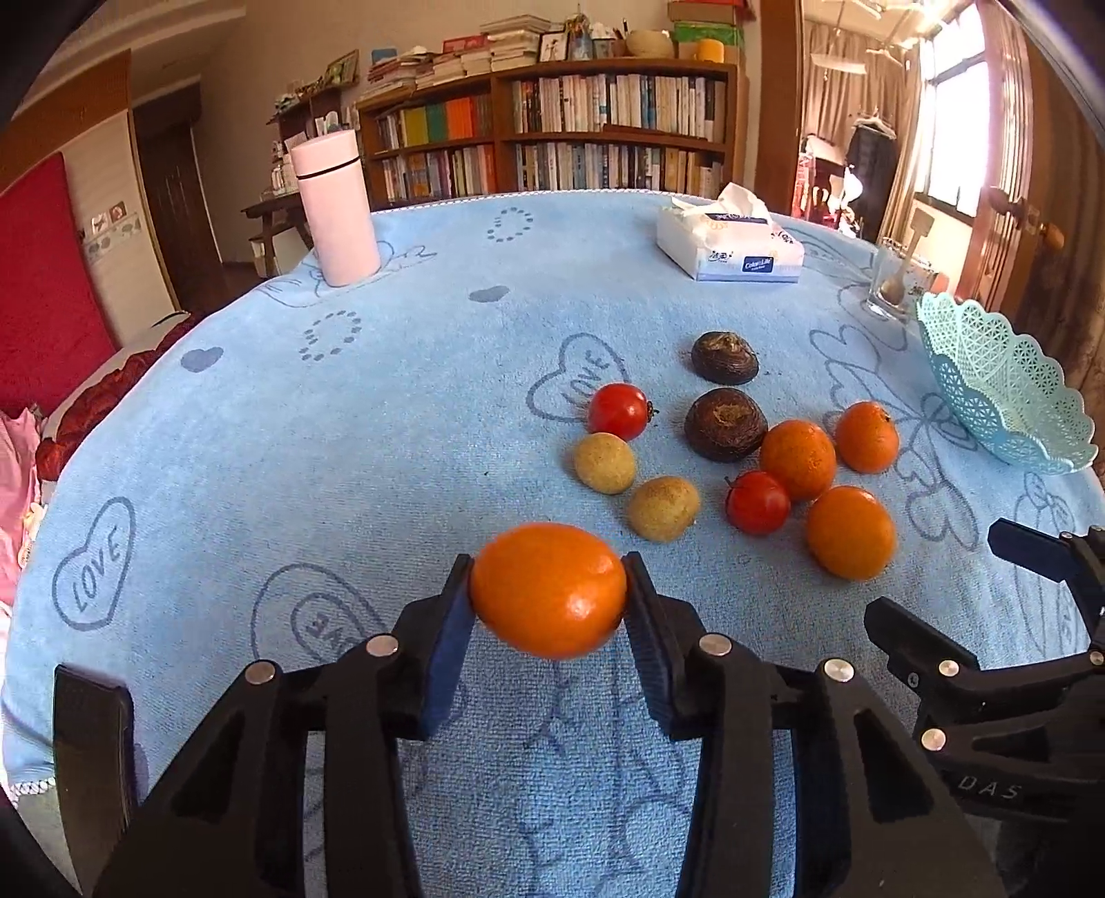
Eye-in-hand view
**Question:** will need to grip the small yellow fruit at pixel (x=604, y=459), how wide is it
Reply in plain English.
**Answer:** The real width of the small yellow fruit at pixel (x=604, y=459) is roughly 2.6 cm.

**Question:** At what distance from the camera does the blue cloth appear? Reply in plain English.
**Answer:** The camera's distance to the blue cloth comes out to 19.0 cm.

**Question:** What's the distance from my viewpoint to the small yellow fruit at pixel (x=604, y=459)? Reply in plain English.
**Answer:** The distance between the lens and the small yellow fruit at pixel (x=604, y=459) is 17.5 cm.

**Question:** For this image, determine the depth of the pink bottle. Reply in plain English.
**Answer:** The z-distance from the camera to the pink bottle is 27.5 cm.

